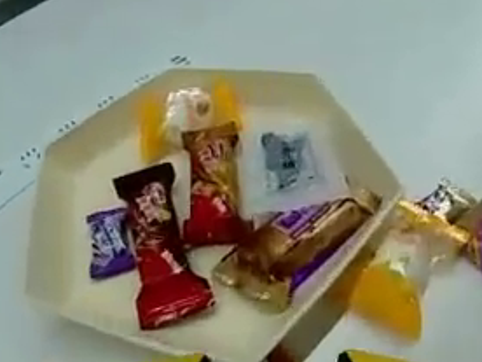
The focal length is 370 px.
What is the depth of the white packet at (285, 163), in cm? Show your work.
Actual size ≈ 5.9 cm
Endpoints: (239, 174), (336, 153)
Apparent size = sqrt((336 - 239)^2 + (174 - 153)^2) = 99 px
Depth = focal length * actual size / apparent size = 370 * 5.9 / 99 = 22.1 cm
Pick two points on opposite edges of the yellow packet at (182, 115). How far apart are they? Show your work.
Actual size ≈ 7.3 cm
Endpoints: (140, 132), (236, 96)
Apparent size = sqrt((236 - 140)^2 + (132 - 96)^2) = 103 px
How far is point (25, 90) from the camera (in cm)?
34.5
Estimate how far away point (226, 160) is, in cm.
21.6
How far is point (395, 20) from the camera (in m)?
0.387
